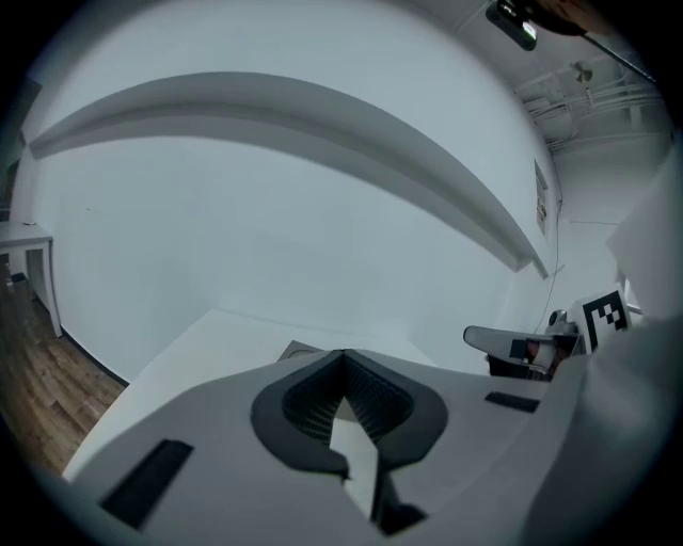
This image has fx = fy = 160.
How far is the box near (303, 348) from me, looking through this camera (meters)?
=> 0.334 m from the camera.
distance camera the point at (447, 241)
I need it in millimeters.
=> Maybe 673 mm.
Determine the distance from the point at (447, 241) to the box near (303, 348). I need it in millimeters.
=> Approximately 743 mm.
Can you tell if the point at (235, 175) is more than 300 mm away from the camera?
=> Yes
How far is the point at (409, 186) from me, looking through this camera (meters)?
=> Estimated at 0.581 m.
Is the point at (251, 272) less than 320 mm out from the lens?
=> No
